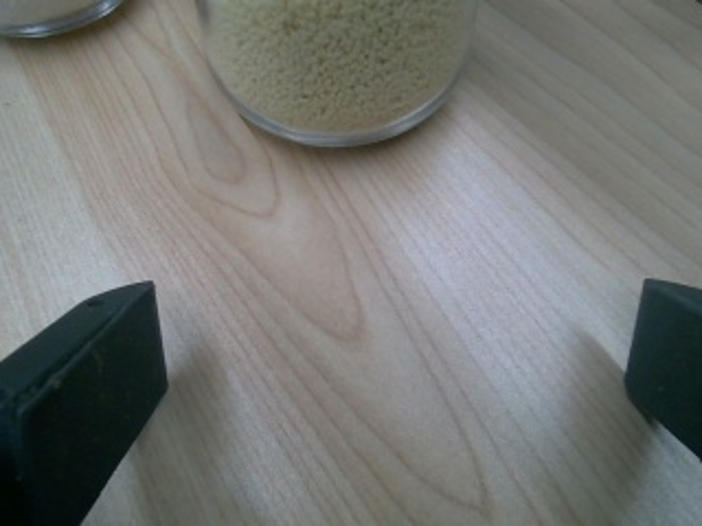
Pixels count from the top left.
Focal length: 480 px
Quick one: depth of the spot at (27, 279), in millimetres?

approximately 90 millimetres

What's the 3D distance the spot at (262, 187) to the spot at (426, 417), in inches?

approximately 2 inches

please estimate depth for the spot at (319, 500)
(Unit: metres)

approximately 0.08 metres

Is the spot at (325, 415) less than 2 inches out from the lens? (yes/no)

no

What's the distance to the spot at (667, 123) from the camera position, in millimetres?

approximately 112 millimetres

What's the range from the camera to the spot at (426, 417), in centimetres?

approximately 8 centimetres

